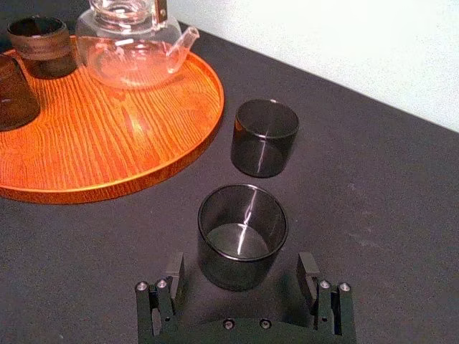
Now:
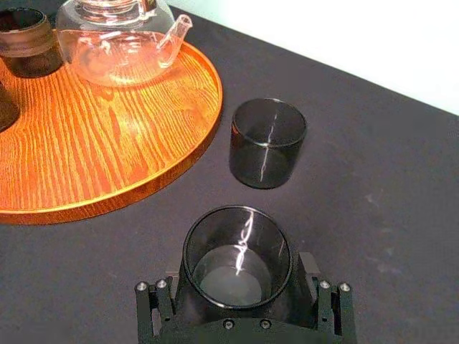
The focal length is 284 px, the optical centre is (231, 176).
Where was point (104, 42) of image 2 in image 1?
[119, 48]
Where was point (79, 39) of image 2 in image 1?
[97, 45]
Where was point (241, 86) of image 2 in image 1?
[239, 91]
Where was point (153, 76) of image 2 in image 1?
[161, 80]
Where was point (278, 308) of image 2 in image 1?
[276, 273]
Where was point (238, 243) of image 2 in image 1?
[241, 221]
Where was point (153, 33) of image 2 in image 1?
[163, 42]
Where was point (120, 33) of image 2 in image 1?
[133, 41]
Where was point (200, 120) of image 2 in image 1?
[204, 119]
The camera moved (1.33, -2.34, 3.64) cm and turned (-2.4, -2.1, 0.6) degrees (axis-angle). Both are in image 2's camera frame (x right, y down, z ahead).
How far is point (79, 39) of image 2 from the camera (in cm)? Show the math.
Match in image 1: (97, 45)
Lens distortion: small
With the camera's turn undone = (97, 45) rotated by (2.4, 2.1, -0.6) degrees = (106, 34)
Disparity in x = 106 − 79 = 27 px
Pixels from centre = 106 − 231 = -125 px
Depth = (focal length × move right − pixels from centre × move ahead) ÷ disparity = (284 × 1.33 − (-125) × 3.64) ÷ 27 = (377.72 − (-455)) ÷ 27 = 832.72 ÷ 27 = 30.8 cm
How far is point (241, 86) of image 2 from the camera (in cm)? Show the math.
Match in image 1: (239, 91)
Lens distortion: small
With the camera's turn undone = (239, 91) rotated by (2.4, 2.1, -0.6) degrees = (249, 78)
Disparity in x = 249 − 241 = 8 px, too small to triangulate
Depth ≈ 37.3 cm
